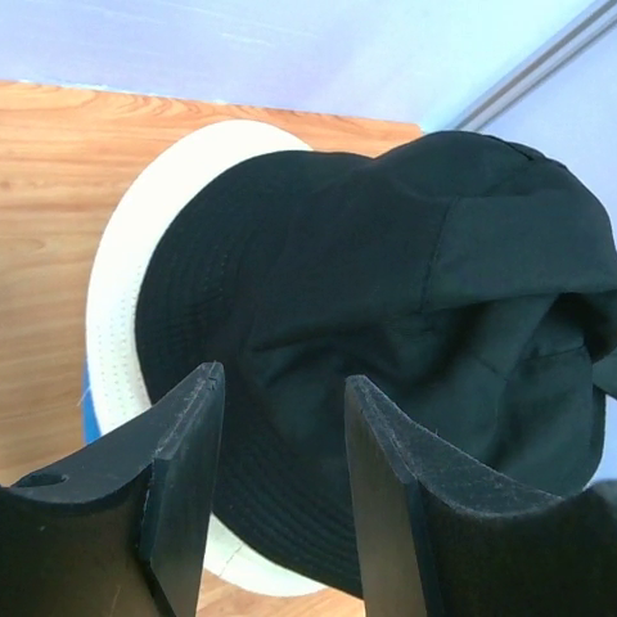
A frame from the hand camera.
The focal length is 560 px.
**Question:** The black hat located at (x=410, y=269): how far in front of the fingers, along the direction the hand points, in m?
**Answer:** 0.046 m in the pointing direction.

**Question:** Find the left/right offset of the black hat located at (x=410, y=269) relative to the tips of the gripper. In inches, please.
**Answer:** Best guess: 1.6 in to the right.

